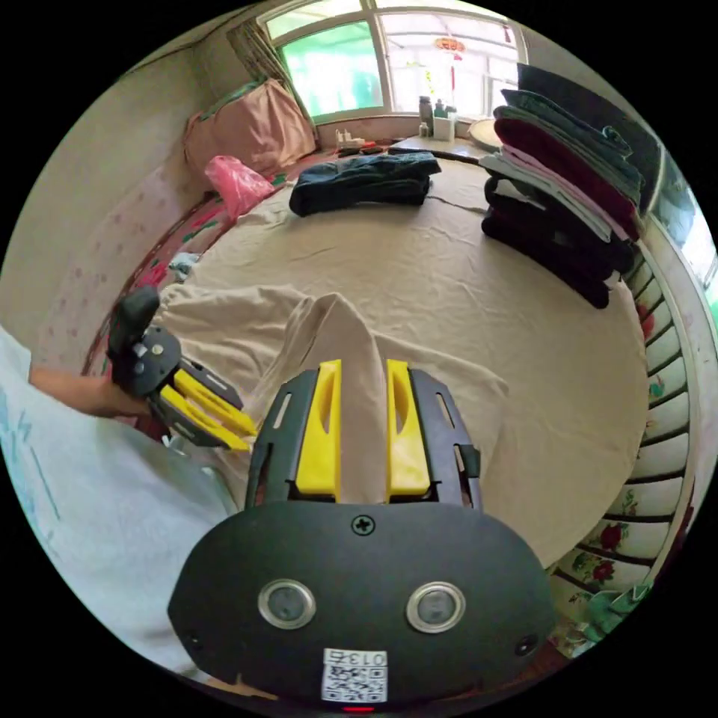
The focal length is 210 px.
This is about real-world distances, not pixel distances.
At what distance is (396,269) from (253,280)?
385mm

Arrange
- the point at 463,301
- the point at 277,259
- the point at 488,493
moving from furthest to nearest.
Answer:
the point at 277,259 → the point at 463,301 → the point at 488,493

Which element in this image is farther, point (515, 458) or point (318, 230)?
point (318, 230)

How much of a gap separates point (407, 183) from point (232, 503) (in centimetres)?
88.0

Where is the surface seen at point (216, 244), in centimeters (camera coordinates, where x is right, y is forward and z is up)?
(-58.9, 66.6, 50.9)

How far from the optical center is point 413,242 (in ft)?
1.55

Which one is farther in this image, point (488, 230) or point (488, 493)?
point (488, 230)

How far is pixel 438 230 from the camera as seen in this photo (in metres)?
0.48

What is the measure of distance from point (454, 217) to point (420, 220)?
11.5 cm

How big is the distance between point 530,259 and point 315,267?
23.07 inches

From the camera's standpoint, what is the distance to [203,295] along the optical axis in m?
0.48

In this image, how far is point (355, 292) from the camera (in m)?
0.43

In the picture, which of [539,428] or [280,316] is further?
[280,316]

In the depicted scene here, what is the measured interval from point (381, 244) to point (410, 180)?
0.25 meters

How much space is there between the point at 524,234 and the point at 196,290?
37.33 inches

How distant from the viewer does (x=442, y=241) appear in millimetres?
463

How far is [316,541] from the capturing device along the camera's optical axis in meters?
0.04

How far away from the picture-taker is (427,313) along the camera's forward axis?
1.266 ft

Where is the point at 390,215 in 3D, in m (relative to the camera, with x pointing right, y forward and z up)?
(0.100, 0.536, 0.457)

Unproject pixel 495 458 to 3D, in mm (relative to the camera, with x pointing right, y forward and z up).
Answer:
(216, 269, -145)

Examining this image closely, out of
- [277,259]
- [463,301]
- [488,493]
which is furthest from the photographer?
[277,259]

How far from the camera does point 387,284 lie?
0.43 meters

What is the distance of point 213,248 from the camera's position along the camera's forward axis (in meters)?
0.66
